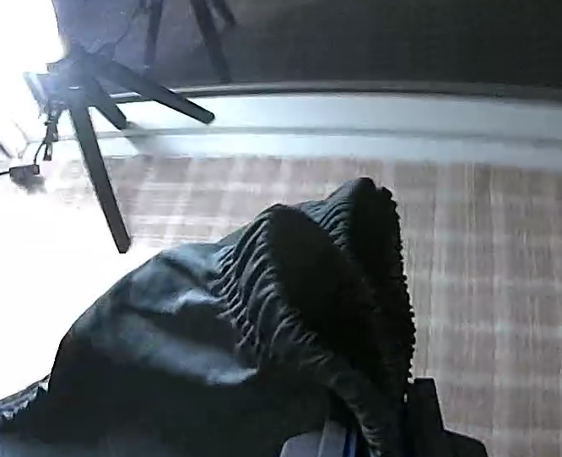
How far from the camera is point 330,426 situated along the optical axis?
10.0 centimetres

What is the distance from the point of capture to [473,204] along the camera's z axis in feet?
1.372

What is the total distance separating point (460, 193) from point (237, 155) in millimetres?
218

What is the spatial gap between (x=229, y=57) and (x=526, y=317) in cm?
36.2

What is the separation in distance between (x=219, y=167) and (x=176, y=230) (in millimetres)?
79

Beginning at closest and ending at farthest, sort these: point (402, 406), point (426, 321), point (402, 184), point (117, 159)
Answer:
1. point (402, 406)
2. point (426, 321)
3. point (402, 184)
4. point (117, 159)

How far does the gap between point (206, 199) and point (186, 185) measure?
3.3 centimetres

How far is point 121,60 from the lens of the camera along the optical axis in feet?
1.692

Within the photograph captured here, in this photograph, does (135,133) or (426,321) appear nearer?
(426,321)

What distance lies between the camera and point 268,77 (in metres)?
0.507

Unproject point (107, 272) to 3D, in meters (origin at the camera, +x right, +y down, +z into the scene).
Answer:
(-0.162, 0.038, 0.462)

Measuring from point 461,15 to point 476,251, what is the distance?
0.200 metres

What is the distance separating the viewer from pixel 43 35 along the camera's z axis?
350mm

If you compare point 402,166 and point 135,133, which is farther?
point 135,133

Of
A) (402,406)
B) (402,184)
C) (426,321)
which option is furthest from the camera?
(402,184)

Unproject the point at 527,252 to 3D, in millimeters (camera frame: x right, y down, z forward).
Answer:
(195, 18, 381)

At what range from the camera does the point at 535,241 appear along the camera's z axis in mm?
385

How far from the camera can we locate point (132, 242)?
1.568 feet

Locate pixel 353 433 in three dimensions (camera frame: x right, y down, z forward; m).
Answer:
(0.013, 0.041, 0.097)

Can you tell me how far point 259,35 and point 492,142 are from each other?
0.793ft

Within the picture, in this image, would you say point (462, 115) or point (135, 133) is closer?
point (462, 115)

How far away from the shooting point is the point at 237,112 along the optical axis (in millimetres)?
533

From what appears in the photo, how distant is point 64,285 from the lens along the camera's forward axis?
0.466m
